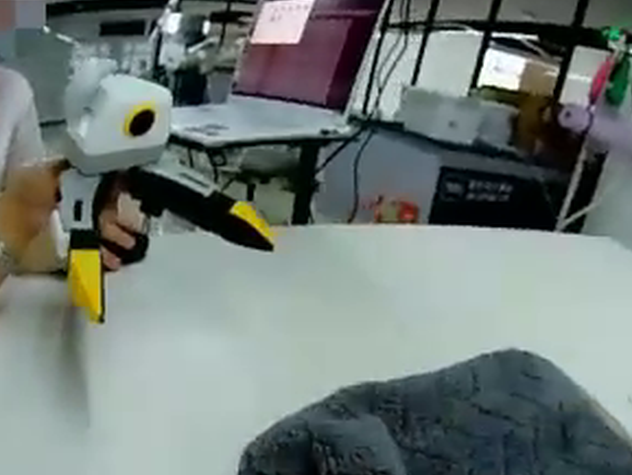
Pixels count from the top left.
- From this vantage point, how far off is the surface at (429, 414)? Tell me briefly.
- In camera coordinates, the surface at (429, 414) has a depth of 184 mm.
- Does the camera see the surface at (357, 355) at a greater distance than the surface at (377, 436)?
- Yep
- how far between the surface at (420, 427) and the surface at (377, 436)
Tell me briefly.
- The surface at (377, 436) lies at a distance from the surface at (420, 427) of about 47 mm.
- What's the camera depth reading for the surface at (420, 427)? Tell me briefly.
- The surface at (420, 427) lies at roughly 179 mm from the camera.
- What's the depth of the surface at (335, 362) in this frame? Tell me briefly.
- From where the picture was taken, the surface at (335, 362) is about 349 mm away.
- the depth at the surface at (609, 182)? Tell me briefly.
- Relative to the camera, the surface at (609, 182) sits at a depth of 2294 mm.
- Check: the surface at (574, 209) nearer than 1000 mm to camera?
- Nope
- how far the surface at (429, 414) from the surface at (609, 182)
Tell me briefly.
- distance from the surface at (429, 414) to the surface at (609, 182) is roughly 2687 mm
